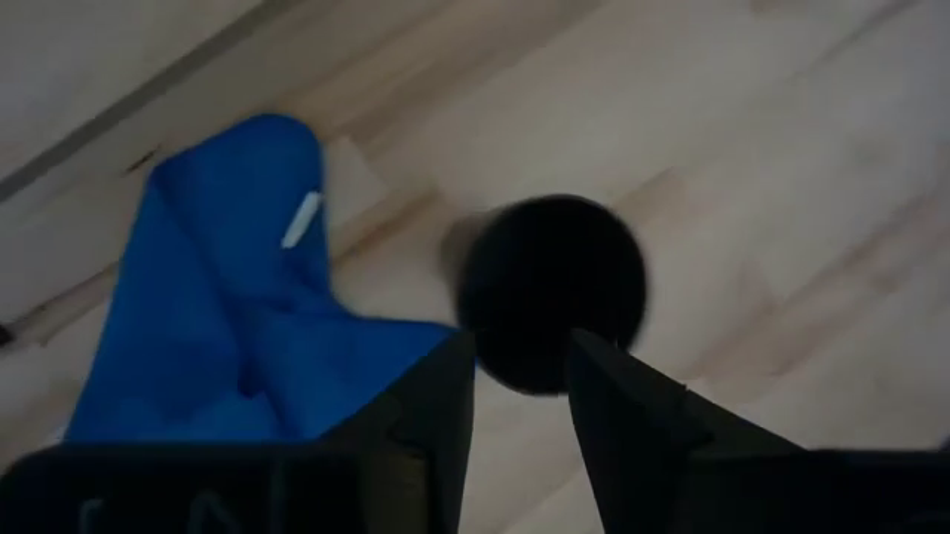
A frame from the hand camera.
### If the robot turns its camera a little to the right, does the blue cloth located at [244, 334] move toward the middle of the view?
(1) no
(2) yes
(1) no

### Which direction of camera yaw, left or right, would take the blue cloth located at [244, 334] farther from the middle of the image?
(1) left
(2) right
(2) right

